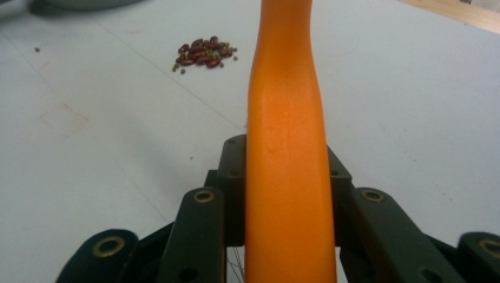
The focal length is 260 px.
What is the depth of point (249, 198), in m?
0.07
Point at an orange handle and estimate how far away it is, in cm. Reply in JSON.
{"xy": [289, 229], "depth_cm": 6.8}
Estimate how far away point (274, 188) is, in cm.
7.2
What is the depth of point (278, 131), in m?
0.08
